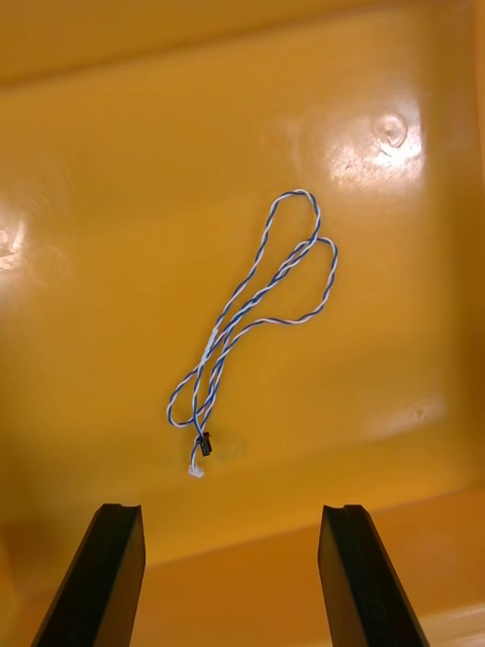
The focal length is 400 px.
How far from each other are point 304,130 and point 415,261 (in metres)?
0.09

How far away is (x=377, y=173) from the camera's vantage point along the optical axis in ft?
0.66

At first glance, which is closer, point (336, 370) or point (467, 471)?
point (336, 370)

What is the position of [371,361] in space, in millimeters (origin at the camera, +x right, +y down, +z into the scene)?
(76, 21, 222)

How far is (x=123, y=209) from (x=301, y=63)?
11.1cm

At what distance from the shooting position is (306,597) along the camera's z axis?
0.661 ft

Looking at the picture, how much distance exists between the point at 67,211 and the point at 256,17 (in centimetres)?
12.6

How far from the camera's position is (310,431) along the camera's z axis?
0.747 ft

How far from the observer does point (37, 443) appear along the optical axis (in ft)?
0.71

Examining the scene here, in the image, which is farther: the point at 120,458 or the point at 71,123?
the point at 120,458

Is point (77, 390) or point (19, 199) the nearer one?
point (19, 199)

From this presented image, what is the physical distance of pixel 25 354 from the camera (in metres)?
0.21

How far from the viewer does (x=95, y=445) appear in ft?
0.72

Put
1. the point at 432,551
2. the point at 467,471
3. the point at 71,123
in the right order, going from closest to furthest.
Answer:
1. the point at 71,123
2. the point at 432,551
3. the point at 467,471

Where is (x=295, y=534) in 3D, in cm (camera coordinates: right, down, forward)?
(3.7, 12.8, 24.0)

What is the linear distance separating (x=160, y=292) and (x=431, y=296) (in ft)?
0.48

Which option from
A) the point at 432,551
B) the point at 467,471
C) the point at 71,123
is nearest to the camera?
the point at 71,123

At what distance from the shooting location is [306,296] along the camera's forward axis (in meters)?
0.21

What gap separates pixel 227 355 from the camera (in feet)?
0.70

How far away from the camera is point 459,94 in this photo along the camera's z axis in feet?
0.65

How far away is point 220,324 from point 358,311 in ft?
0.24

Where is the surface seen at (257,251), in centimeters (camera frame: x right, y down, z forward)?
(1.2, -3.7, 20.5)

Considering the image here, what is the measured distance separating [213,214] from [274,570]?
19.6 centimetres
